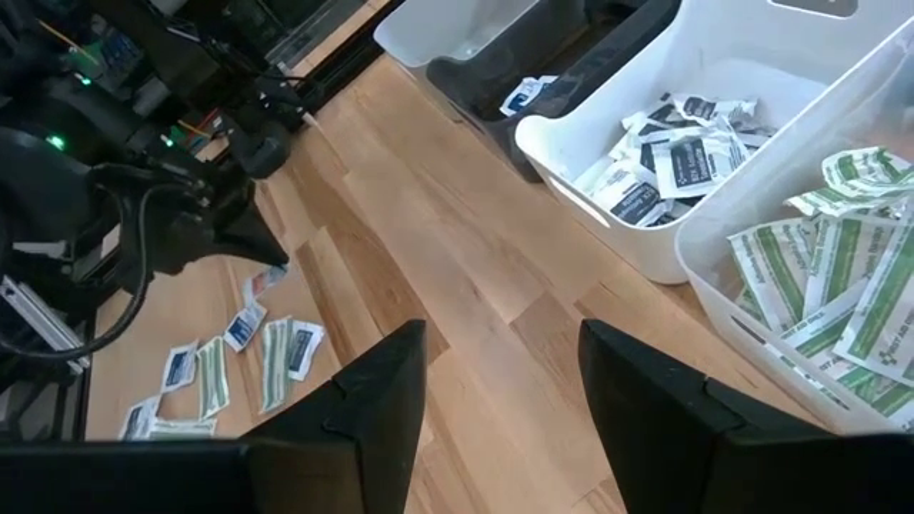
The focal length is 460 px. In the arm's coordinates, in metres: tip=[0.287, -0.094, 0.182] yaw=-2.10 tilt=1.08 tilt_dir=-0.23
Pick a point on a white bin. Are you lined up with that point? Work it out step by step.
White bin: at (744, 49)
Where the gripper would land if it went straight down: (660, 481)
Gap right in the image ≈ 0.132 m
Gap up in the image ≈ 0.275 m
Image right, in the arm's axes = (cos(yaw), sin(yaw)) = (cos(-2.10), sin(-2.10)) = (-0.505, -0.863)
Image up, in the arm's axes = (-sin(yaw), cos(yaw)) = (0.863, -0.505)
Move = gap right × image right + gap up × image up = 0.132 × (-0.505, -0.863) + 0.275 × (0.863, -0.505) = (0.171, -0.253) m
Target = tip + move = (0.287, -0.094) + (0.171, -0.253) = (0.458, -0.347) m
Length of the move = √(0.171² + (-0.253)²) = 0.305 m
Lined up (within 0.02 m)? 0.305 ≥ 0.02, so no
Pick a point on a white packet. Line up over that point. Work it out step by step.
White packet: at (249, 319)
Where the gripper would land if it went straight down: (660, 481)
Gap right in the image ≈ -0.364 m
Gap up in the image ≈ 0.183 m
Image right, in the arm's axes = (cos(yaw), sin(yaw)) = (cos(-2.10), sin(-2.10)) = (-0.505, -0.863)
Image up, in the arm's axes = (-sin(yaw), cos(yaw)) = (0.863, -0.505)
Move = gap right × image right + gap up × image up = -0.364 × (-0.505, -0.863) + 0.183 × (0.863, -0.505) = (0.342, 0.222) m
Target = tip + move = (0.287, -0.094) + (0.342, 0.222) = (0.629, 0.128) m
Length of the move = √(0.342² + 0.222²) = 0.408 m
Lined up before moving (within 0.02 m)? 0.408 ≥ 0.02, so no
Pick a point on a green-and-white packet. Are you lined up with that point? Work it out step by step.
Green-and-white packet: at (773, 254)
Where the gripper would land if it went straight down: (660, 481)
Gap right in the image ≈ 0.085 m
Gap up in the image ≈ 0.092 m
Image right, in the arm's axes = (cos(yaw), sin(yaw)) = (cos(-2.10), sin(-2.10)) = (-0.505, -0.863)
Image up, in the arm's axes = (-sin(yaw), cos(yaw)) = (0.863, -0.505)
Move = gap right × image right + gap up × image up = 0.085 × (-0.505, -0.863) + 0.092 × (0.863, -0.505) = (0.036, -0.120) m
Target = tip + move = (0.287, -0.094) + (0.036, -0.120) = (0.323, -0.214) m
Length of the move = √(0.036² + (-0.120)²) = 0.125 m
Lined up (within 0.02 m)? 0.125 ≥ 0.02, so no
